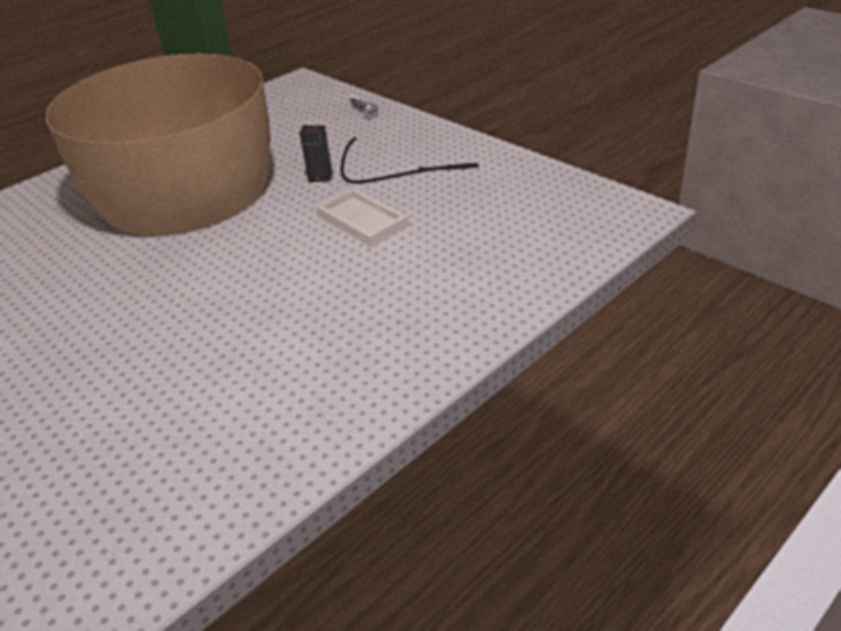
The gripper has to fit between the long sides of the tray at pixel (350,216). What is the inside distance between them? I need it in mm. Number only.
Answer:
40
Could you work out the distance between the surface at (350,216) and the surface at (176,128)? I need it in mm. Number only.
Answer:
282
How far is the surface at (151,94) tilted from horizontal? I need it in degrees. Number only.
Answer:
86
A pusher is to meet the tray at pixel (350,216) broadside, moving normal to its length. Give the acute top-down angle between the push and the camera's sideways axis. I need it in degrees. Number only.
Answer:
40
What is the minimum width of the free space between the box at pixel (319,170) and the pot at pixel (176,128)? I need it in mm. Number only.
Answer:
32
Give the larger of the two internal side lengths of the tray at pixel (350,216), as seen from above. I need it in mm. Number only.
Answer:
77
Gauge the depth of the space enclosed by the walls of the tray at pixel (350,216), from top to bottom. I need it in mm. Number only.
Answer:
8
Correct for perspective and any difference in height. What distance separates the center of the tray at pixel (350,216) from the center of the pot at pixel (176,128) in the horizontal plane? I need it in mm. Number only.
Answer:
221
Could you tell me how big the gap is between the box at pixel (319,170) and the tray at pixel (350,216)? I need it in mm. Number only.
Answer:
47
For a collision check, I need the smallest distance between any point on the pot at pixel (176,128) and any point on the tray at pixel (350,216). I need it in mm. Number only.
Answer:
73
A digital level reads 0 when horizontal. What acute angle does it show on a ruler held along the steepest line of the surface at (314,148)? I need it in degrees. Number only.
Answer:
90
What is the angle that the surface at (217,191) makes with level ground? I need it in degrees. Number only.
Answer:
79
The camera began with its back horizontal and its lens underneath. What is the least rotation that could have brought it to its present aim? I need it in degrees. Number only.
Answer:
51
